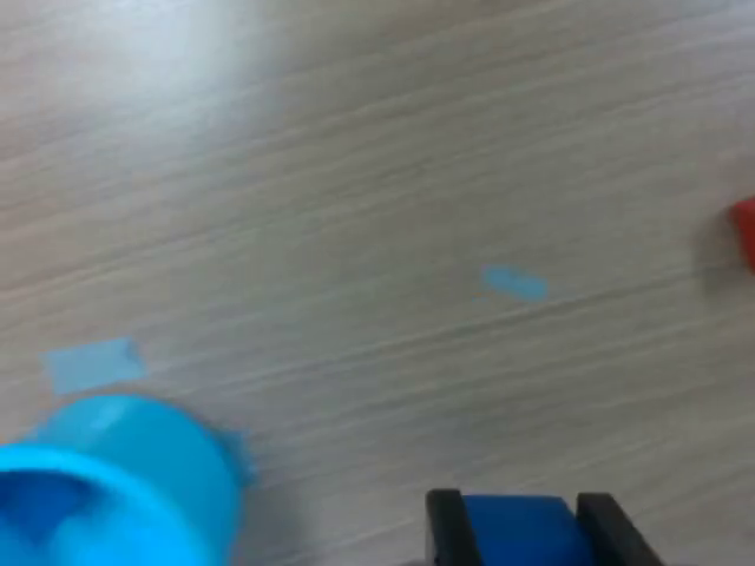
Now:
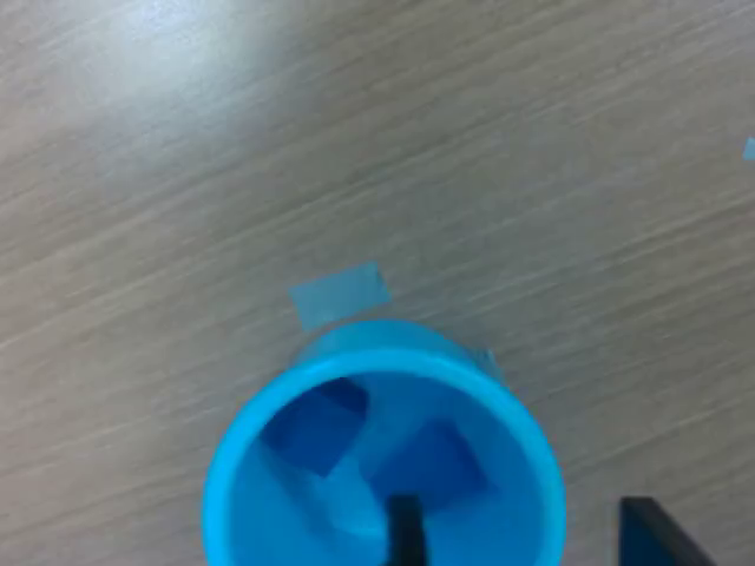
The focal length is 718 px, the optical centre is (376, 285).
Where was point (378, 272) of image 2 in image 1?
[133, 348]
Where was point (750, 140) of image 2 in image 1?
[490, 266]
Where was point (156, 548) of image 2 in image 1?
out of view
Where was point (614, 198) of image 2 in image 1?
[361, 304]
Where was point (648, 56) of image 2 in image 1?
[399, 178]
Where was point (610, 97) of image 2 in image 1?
[362, 211]
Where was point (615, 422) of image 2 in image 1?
[351, 512]
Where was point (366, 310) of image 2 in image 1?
[119, 382]
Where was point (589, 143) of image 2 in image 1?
[341, 251]
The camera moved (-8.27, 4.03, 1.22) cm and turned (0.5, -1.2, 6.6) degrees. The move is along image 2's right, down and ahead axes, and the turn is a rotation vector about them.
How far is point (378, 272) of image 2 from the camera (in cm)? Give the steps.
In image 1: (133, 348)
Lens distortion: small
With the camera's turn undone = (133, 348) rotated by (-0.5, 1.2, -6.6) degrees = (159, 380)
Parallax in x = 159 - 378 = -219 px
Pixels from centre = 159 - 376 = -217 px
Depth = (focal length · move right - pixels from centre · move ahead) / parallax = (718 · (-8.27) - (-217) · 1.22) / (-219) = (-5937.86 - (-264.74)) / (-219) = -5673.12 / (-219) = 25.9 cm
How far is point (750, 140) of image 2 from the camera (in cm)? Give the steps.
In image 1: (490, 266)
Lens distortion: small
With the camera's turn undone = (490, 266) rotated by (-0.5, 1.2, -6.6) degrees = (503, 258)
Parallax in x = 503 - 750 = -247 px
Pixels from centre = 503 - 376 = 127 px
Depth = (focal length · move right - pixels from centre · move ahead) / parallax = (718 · (-8.27) - 127 · 1.22) / (-247) = (-5937.86 - 154.94) / (-247) = -6092.8 / (-247) = 24.7 cm
